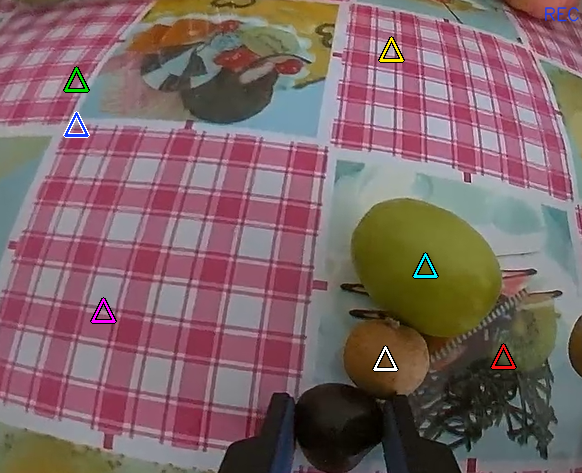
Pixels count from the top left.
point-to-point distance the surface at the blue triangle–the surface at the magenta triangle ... 9.4 centimetres
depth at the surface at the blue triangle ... 17.7 centimetres
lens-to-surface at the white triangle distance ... 11.7 centimetres
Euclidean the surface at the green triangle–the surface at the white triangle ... 19.7 centimetres
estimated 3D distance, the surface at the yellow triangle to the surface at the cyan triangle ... 14.5 centimetres
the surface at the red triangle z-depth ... 13.9 centimetres
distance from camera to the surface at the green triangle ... 19.0 centimetres
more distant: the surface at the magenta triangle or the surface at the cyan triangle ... the surface at the magenta triangle
